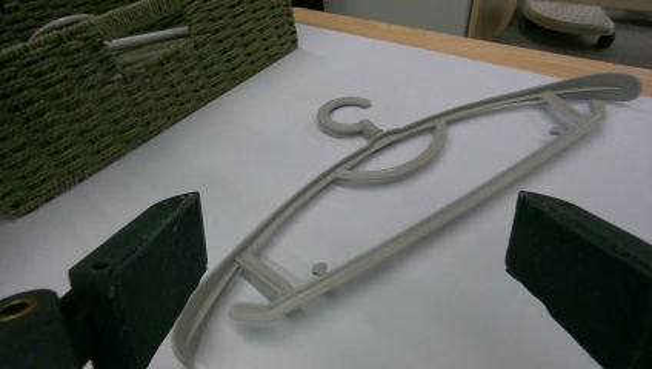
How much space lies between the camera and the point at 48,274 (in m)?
0.251

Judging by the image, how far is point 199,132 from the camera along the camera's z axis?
354 millimetres

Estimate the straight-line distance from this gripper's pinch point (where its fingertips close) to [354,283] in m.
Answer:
0.120

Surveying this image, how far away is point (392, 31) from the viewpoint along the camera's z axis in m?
0.498

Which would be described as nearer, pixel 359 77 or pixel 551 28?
pixel 359 77

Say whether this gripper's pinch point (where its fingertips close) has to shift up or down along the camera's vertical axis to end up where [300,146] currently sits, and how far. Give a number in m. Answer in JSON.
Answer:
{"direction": "up", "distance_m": 0.042}

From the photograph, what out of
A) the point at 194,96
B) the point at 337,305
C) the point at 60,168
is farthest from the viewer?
the point at 194,96

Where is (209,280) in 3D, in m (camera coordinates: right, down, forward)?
(-0.075, 0.062, 0.215)

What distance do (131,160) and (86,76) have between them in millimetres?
85

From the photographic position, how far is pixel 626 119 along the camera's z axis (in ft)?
0.951

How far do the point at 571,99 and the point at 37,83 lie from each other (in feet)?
1.530

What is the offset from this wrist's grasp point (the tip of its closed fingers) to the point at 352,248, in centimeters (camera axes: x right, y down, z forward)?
(1.0, 3.9, 12.3)

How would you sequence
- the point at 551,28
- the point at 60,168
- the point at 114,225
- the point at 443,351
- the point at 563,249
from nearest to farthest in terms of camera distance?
the point at 563,249 → the point at 443,351 → the point at 114,225 → the point at 60,168 → the point at 551,28

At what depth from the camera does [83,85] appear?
0.292 metres

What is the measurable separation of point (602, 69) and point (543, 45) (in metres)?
1.459

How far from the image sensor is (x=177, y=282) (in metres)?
0.077

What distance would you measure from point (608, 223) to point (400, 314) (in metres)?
0.147

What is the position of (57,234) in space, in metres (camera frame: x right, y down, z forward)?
(-0.225, 0.042, 0.279)

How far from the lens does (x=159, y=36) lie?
1.076 feet

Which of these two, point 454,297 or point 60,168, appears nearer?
point 454,297

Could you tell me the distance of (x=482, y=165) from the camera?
0.900 ft

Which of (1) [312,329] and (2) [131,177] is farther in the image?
(2) [131,177]

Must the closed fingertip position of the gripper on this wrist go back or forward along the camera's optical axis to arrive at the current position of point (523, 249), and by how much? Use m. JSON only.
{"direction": "back", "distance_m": 0.025}

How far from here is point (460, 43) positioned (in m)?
0.446

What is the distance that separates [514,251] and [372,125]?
0.231m

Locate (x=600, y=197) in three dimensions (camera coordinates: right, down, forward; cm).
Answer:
(19.8, 1.0, 23.9)

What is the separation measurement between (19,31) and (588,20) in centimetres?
189.4
